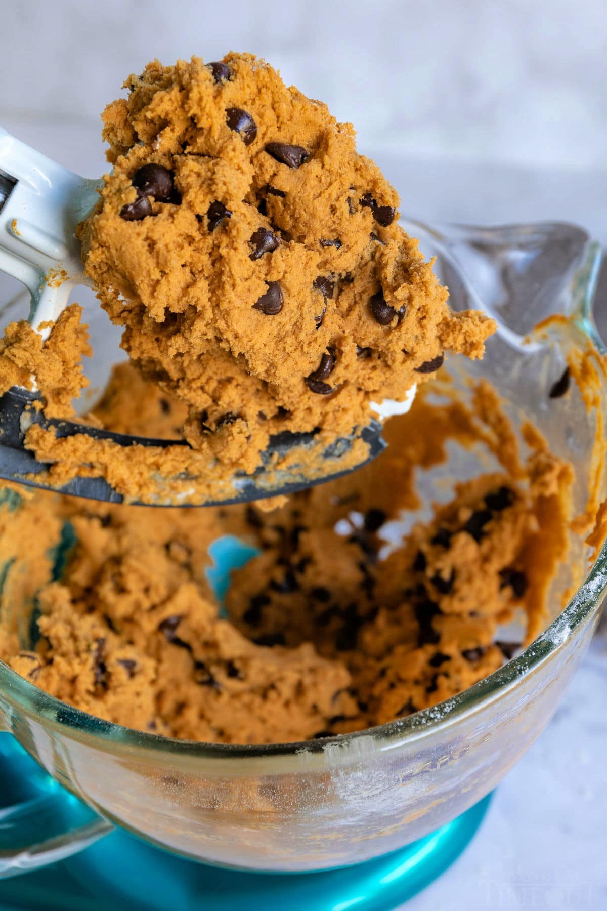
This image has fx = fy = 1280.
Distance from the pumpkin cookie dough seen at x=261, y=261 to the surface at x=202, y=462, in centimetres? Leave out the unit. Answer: 9.6
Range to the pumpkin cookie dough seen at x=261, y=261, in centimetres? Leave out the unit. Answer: 38.8
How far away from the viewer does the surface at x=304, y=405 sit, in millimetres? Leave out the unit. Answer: 438
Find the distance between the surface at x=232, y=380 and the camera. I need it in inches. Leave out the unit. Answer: 17.2
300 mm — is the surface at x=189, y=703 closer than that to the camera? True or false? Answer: False
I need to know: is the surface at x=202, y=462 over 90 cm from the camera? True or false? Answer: False
